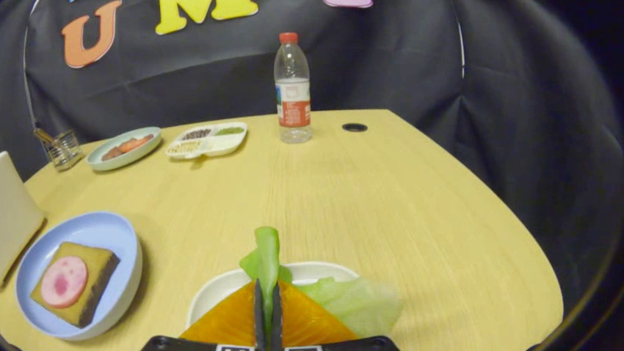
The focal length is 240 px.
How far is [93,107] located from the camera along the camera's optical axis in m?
0.571

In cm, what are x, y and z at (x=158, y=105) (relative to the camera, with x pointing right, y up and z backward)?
(-51.9, 28.6, -65.4)

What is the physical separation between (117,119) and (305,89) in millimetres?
747

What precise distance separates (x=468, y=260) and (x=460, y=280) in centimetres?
2.9

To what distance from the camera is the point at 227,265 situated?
0.198 metres

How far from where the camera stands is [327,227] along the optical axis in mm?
243

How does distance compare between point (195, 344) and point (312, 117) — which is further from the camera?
point (312, 117)

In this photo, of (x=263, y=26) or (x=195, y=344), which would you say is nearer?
(x=195, y=344)

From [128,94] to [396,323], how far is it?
96.5 cm

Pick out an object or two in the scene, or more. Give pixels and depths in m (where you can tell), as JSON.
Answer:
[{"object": "orange sheet", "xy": [307, 325], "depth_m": 0.086}, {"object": "green lettuce leaf", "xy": [267, 258]}, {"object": "white tray", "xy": [219, 287], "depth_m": 0.161}, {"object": "wooden table", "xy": [374, 205], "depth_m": 0.268}, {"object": "blue plate", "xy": [106, 230], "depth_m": 0.201}, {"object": "water bottle", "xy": [292, 90]}]

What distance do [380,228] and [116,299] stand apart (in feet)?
0.858

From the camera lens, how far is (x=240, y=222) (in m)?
0.256

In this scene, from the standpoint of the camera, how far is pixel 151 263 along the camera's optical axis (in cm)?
19.0

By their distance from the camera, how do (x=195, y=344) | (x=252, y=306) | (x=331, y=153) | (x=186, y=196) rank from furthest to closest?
(x=331, y=153) > (x=186, y=196) > (x=252, y=306) > (x=195, y=344)

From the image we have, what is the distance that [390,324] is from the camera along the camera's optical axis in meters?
0.132

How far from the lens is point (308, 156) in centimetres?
39.3

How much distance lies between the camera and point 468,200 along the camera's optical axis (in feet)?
0.835

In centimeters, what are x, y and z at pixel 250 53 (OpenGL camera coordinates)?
(-17.6, 44.3, -62.8)
